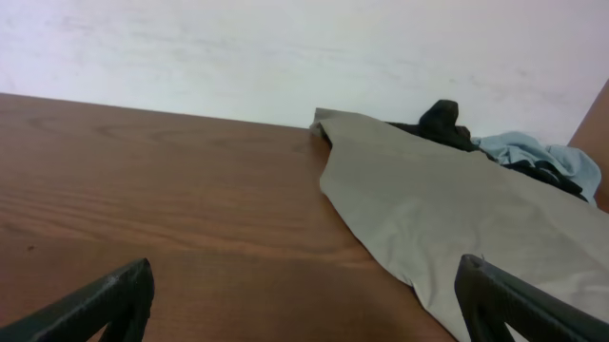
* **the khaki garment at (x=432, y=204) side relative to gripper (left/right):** right
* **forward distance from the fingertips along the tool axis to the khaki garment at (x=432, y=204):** 250 mm
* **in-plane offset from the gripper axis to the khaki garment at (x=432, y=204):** right: 156 mm, down: 122 mm
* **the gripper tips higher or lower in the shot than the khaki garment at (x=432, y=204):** lower
